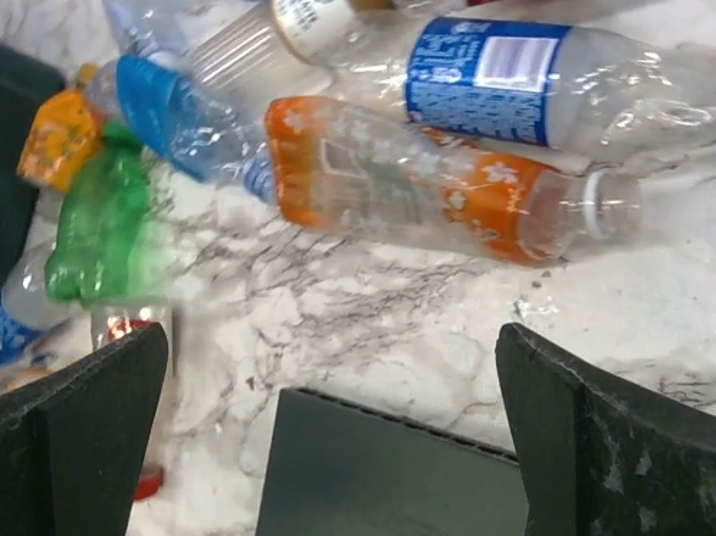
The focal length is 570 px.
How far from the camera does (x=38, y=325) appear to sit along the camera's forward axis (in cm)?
48.5

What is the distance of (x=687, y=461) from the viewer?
6.4cm

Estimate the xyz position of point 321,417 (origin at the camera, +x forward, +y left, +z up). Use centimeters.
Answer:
(32.9, 2.2, -8.7)

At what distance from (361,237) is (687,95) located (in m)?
0.187

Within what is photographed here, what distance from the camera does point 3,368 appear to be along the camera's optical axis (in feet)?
1.833

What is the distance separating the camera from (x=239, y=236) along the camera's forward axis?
1.364ft

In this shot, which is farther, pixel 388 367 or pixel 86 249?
pixel 86 249

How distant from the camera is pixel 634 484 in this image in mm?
77

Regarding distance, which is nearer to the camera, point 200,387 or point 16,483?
point 16,483

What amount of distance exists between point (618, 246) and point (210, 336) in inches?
11.22

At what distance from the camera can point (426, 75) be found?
282 mm

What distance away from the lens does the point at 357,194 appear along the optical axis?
1.058ft

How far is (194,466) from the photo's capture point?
41.5 centimetres

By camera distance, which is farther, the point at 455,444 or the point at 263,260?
the point at 263,260

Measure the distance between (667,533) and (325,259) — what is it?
31.1cm

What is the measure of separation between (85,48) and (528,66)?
487 mm

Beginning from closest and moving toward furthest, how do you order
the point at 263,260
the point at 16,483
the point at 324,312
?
1. the point at 16,483
2. the point at 324,312
3. the point at 263,260

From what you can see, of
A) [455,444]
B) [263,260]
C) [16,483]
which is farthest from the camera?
[263,260]

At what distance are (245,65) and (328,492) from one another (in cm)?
27.4

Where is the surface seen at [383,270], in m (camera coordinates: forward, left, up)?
(0.347, -0.015, -0.002)

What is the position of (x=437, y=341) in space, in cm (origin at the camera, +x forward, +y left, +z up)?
(32.3, -4.5, -4.2)

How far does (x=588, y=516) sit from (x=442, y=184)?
0.187m

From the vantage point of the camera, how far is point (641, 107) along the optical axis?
236mm
